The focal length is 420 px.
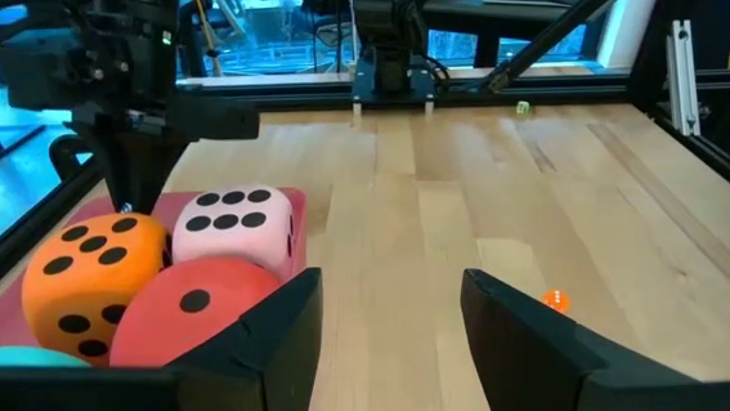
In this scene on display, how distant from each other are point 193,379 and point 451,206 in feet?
1.319

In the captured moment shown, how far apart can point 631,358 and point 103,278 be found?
261 millimetres

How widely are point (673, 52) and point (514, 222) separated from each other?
1.112 ft

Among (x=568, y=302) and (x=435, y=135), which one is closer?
(x=568, y=302)

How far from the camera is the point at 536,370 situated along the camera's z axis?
71 millimetres

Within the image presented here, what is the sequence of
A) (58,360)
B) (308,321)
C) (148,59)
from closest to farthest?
(308,321) < (58,360) < (148,59)

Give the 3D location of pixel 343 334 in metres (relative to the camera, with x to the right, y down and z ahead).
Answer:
(-0.016, 0.093, 0.297)

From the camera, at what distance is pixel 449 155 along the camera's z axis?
0.514 metres

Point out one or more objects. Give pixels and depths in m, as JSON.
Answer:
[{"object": "soft pale pink cube", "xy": [234, 229], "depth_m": 0.268}, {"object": "soft red cube", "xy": [198, 316], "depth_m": 0.205}]

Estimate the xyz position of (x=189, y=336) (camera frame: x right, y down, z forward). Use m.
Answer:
(-0.084, 0.063, 0.195)

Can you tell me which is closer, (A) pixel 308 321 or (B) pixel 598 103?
(A) pixel 308 321

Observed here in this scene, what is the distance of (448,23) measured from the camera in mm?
886

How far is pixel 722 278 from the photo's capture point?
1.122 feet

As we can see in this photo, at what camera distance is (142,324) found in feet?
0.672

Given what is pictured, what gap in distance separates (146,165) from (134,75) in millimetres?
68

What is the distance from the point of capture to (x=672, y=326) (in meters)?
0.303

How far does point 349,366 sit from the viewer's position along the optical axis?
27.6 centimetres

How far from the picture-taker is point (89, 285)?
0.234 meters
